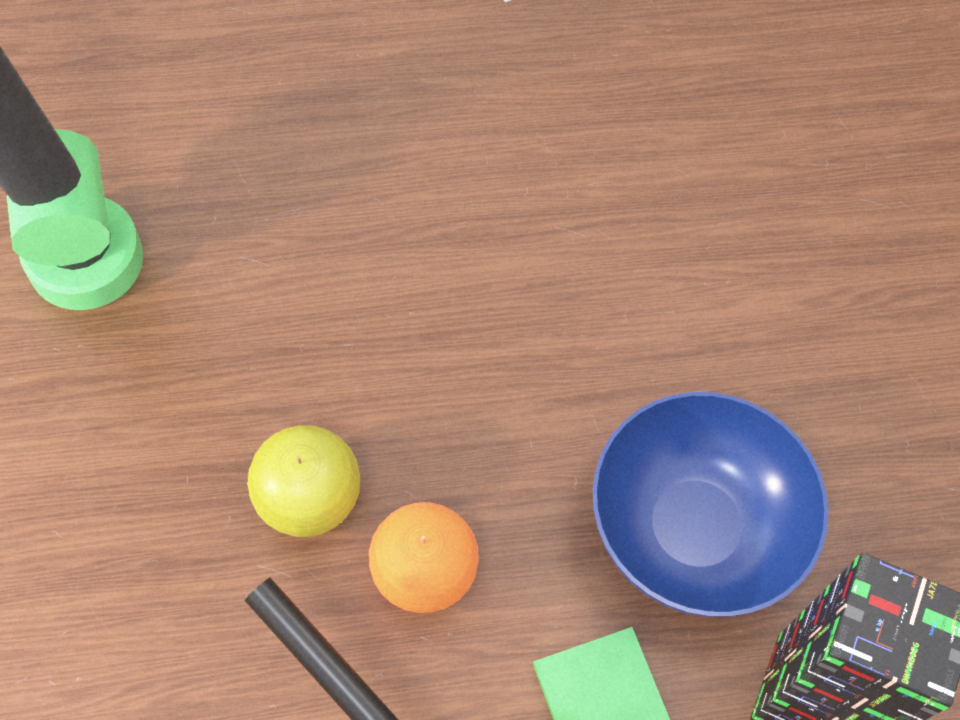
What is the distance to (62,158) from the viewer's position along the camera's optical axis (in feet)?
3.025

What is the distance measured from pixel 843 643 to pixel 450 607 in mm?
312

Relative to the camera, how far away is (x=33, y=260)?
3.199 ft

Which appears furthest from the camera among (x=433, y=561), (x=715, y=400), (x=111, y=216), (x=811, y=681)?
(x=111, y=216)

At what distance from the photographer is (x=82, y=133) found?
3.669 ft

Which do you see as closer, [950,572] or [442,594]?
[442,594]

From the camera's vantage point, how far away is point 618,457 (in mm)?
970

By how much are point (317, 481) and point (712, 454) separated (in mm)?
305

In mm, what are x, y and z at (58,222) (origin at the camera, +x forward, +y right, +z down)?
(939, -305, -100)

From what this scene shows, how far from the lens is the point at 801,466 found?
3.149ft

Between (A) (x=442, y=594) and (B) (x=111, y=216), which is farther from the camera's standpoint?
(B) (x=111, y=216)

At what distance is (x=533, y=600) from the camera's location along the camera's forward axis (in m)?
0.954

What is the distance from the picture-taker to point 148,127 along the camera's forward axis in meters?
1.123

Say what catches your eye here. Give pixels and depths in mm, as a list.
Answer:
- box (867,650): 736 mm

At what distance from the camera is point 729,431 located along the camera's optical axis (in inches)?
38.90

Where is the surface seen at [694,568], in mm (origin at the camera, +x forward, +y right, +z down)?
(964, 159, 155)

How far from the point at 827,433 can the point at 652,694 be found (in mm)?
255

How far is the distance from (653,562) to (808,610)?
0.135 metres
